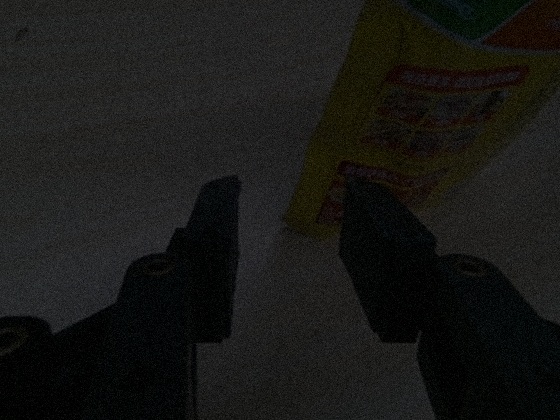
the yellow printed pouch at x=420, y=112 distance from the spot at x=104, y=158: 5.9 inches
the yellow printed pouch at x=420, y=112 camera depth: 4.9 inches
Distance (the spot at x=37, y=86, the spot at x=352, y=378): 8.7 inches
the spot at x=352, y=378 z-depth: 6.0 inches
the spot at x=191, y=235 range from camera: 3.1 inches
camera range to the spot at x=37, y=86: 8.1 inches
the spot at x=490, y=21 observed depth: 4.1 inches
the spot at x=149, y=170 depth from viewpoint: 7.5 inches
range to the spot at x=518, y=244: 8.5 inches
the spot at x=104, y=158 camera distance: 7.4 inches
